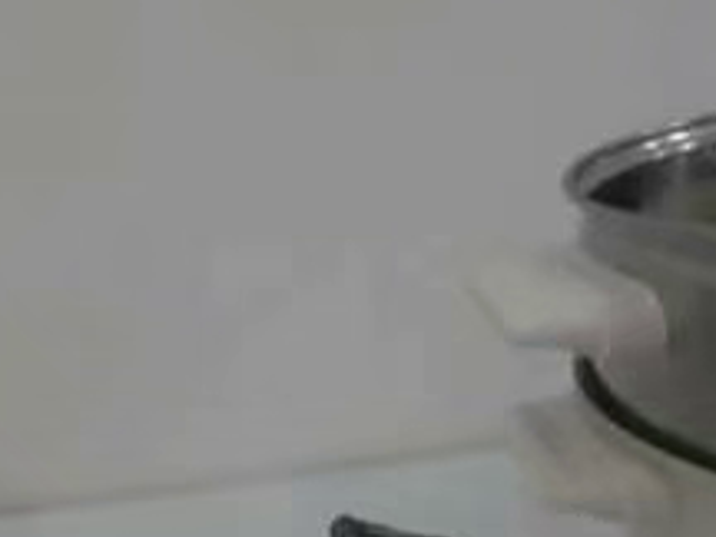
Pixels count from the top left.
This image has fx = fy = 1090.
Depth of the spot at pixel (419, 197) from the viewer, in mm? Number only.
696

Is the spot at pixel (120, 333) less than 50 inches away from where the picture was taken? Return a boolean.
True

